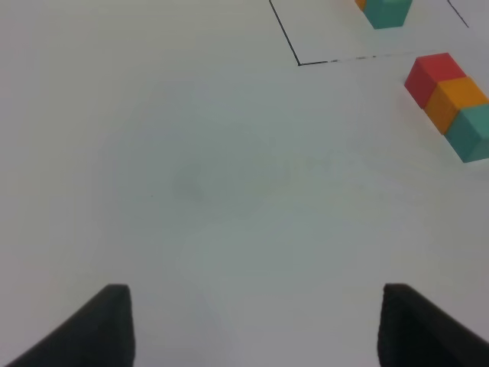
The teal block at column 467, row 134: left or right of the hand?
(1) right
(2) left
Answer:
(1)
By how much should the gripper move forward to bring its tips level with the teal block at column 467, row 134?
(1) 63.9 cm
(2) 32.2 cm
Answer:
(2)
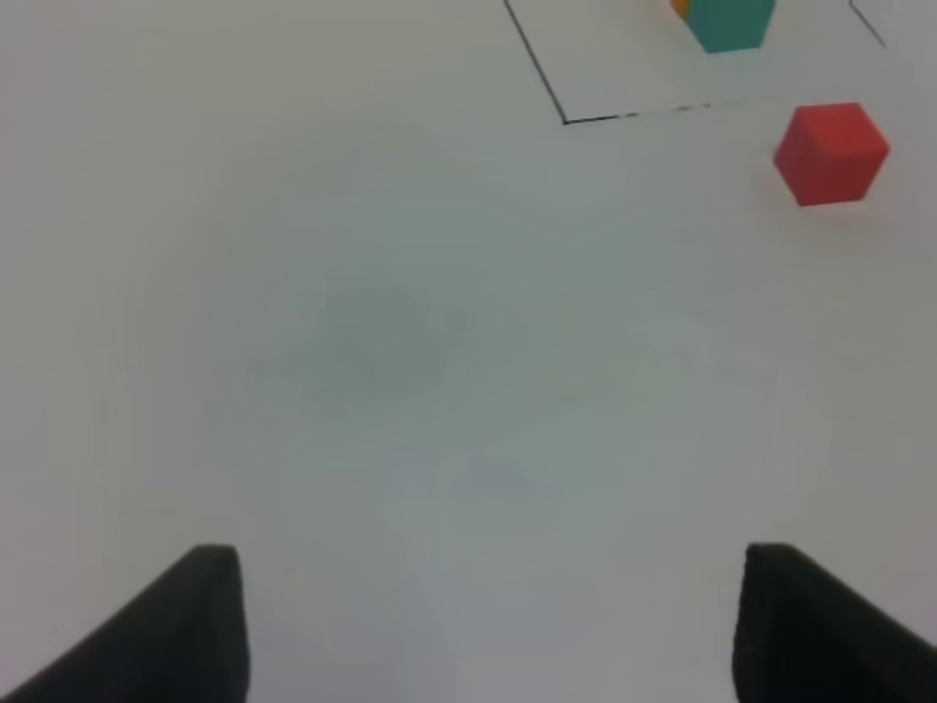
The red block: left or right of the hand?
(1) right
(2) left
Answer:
(1)
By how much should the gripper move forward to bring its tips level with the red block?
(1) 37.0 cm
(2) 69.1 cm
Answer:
(1)
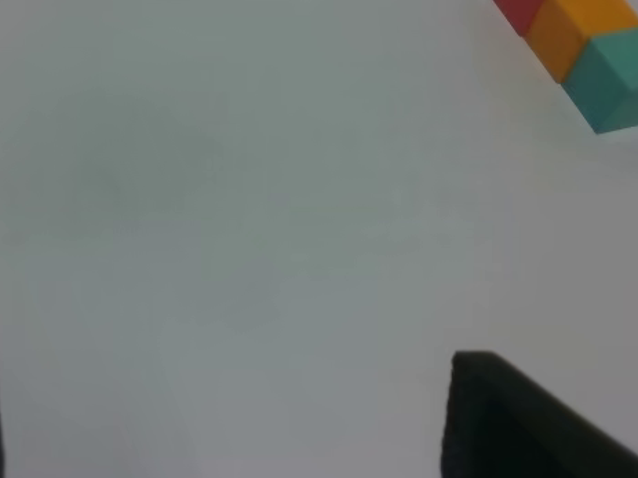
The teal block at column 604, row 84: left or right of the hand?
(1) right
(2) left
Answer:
(1)
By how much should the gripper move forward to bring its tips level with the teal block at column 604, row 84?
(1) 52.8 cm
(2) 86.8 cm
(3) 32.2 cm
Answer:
(3)
